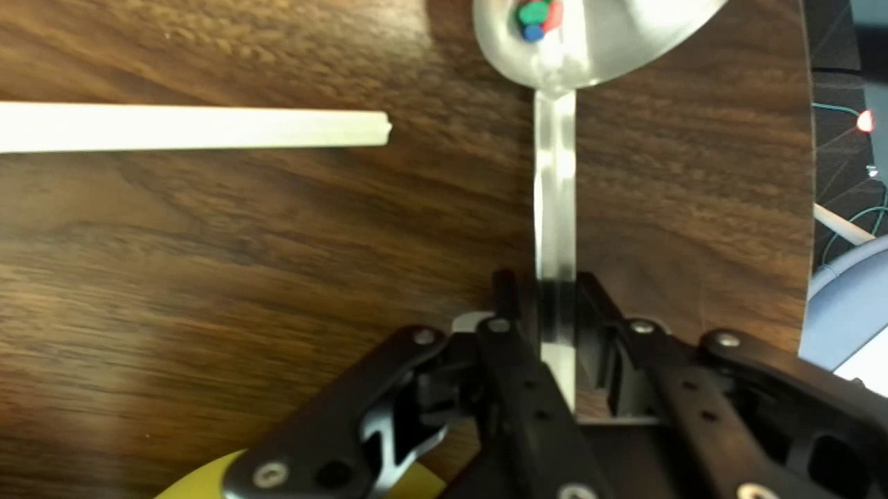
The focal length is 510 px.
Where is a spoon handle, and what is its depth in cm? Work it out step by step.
Position in the image: (553, 102)
Endpoints: (536, 250), (575, 250)
Apparent size = 575 − 536 = 39 px
Actual size ≈ 1.2 cm
Depth = focal length × actual size ÷ apparent size = 510 × 1.2 ÷ 39 = 15.7 cm
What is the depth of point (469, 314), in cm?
16.9
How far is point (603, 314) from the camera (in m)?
0.142
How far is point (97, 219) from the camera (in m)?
0.137
